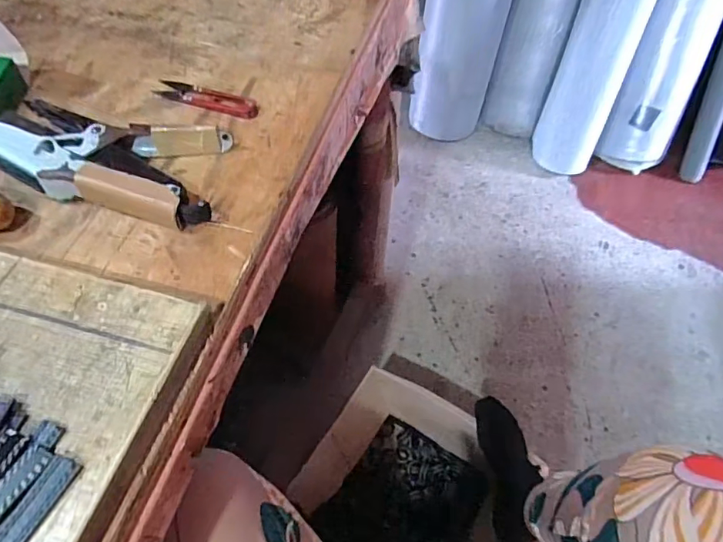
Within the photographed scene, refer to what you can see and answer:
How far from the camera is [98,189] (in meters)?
0.350

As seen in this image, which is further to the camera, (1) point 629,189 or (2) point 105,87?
(1) point 629,189

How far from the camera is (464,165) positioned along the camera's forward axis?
156.0cm

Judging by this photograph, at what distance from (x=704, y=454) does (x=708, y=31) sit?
1368 millimetres

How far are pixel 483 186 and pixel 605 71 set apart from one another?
0.418 meters

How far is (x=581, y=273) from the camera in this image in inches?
52.42

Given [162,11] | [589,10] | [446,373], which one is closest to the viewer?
[162,11]

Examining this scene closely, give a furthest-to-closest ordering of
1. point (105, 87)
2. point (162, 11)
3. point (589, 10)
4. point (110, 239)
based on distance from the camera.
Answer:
1. point (589, 10)
2. point (162, 11)
3. point (105, 87)
4. point (110, 239)

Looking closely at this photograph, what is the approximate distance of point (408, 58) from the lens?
711 mm

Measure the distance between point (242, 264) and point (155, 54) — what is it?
0.903 feet

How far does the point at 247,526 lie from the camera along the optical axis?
38.2cm

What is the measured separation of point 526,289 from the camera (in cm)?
129.0

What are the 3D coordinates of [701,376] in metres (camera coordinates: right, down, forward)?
(0.767, 0.237, 1.171)

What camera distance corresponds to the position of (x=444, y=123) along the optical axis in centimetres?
157.5

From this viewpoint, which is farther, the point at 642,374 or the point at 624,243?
the point at 624,243

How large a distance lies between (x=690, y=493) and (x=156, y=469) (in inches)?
14.07

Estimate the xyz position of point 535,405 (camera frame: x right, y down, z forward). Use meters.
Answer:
(0.377, 0.292, 1.112)

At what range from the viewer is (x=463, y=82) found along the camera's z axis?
58.33 inches

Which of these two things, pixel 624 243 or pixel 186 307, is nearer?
pixel 186 307

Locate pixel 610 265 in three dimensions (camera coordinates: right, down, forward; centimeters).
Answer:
(65.1, -1.3, 135.1)

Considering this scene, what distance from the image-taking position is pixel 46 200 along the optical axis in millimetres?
367

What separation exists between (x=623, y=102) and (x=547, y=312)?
661mm

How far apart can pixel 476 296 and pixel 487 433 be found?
0.506 m
